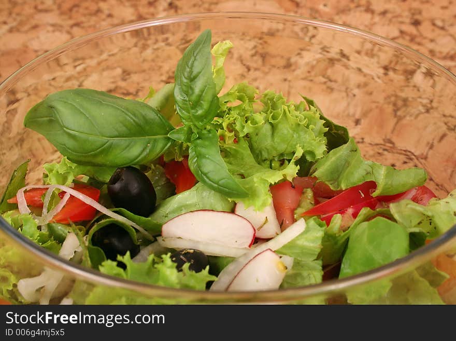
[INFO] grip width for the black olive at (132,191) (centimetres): 1.9
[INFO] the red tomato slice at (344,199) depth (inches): 14.3
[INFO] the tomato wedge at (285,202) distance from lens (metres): 0.365
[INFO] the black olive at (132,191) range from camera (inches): 14.0
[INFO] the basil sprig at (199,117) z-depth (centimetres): 37.0
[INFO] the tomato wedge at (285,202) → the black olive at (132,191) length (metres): 0.068
